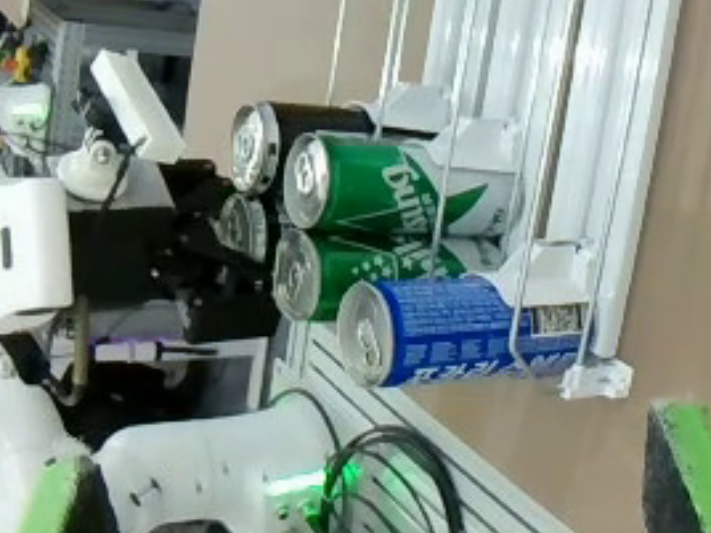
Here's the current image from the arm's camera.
Give the depth of the spot at column 224, row 171 relative to the camera.
A: 67.3 cm
B: 100.5 cm
B
What's the camera depth reading for the spot at column 19, row 14?
A: 128.4 cm
B: 411.2 cm
C: 735.9 cm
D: 229.8 cm
D
Along the viewing direction, how far away is the spot at column 537, row 41?
A: 55.4 cm
B: 231.8 cm
C: 27.1 cm
D: 113.3 cm
A
the spot at column 656, row 314 further than 85 cm from cam
A: Yes
B: No
B
Depth reading at the spot at column 234, row 324?
A: 119.7 cm
B: 55.5 cm
B
